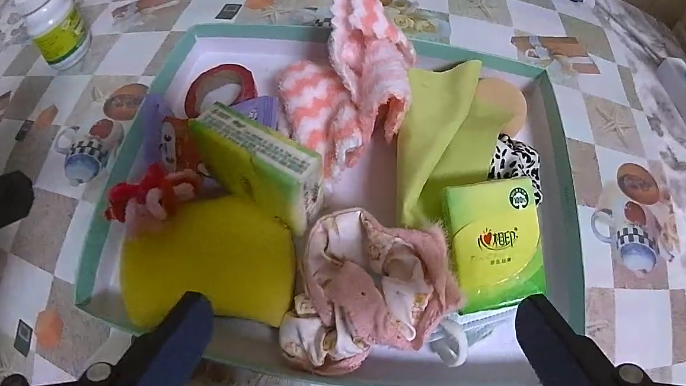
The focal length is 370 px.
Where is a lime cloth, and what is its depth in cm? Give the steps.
Position in the image: (448, 132)
Edge pixels: (398, 136), (493, 152)
Apparent span = sqrt((493 - 398)**2 + (152 - 136)**2) = 96 px
True span ~ 5.5 cm
Distance = focal length * true span / apparent span = 370 * 5.5 / 96 = 21.2 cm
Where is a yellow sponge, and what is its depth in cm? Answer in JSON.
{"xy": [227, 250], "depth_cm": 17.1}
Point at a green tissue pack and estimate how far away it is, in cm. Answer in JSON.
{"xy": [491, 218], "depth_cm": 16.6}
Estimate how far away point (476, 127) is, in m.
0.204
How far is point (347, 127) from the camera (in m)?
0.198
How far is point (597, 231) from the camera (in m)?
0.223
